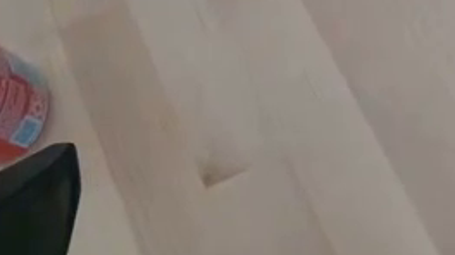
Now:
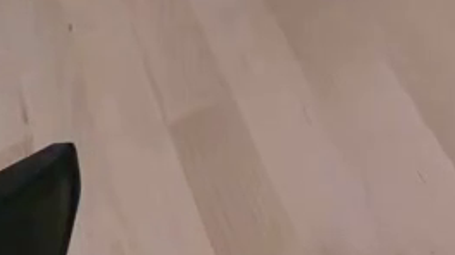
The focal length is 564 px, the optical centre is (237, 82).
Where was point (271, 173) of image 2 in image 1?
[163, 76]
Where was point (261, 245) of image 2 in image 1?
[151, 147]
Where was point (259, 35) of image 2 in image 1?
out of view
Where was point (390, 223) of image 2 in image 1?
[276, 124]
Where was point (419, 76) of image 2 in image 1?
out of view
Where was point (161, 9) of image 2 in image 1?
out of view
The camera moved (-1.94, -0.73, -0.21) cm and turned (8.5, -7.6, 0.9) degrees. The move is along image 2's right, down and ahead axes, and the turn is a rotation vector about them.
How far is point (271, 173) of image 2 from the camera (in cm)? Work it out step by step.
Match in image 1: (163, 76)
Lens distortion: small
Without the rotation = (163, 76) rotated by (-8.5, 7.6, -0.9) degrees = (239, 161)
Disparity in x = 239 − 271 = -32 px
Pixels from centre = 239 − 237 = 2 px
Depth = (focal length × move right − pixels from centre × move ahead) ÷ disparity = (564 × (-1.94) − 2 × (-0.21)) ÷ (-32) = (-1094.16 − (-0.42)) ÷ (-32) = -1093.74 ÷ (-32) = 34.2 cm
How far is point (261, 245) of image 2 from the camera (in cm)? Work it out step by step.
Match in image 1: (151, 147)
Lens distortion: small
Without the rotation = (151, 147) rotated by (-8.5, 7.6, -0.9) degrees = (227, 234)
Disparity in x = 227 − 261 = -34 px
Pixels from centre = 227 − 237 = -10 px
Depth = (focal length × move right − pixels from centre × move ahead) ÷ disparity = (564 × (-1.94) − (-10) × (-0.21)) ÷ (-34) = (-1094.16 − 2.1) ÷ (-34) = -1096.26 ÷ (-34) = 32.2 cm
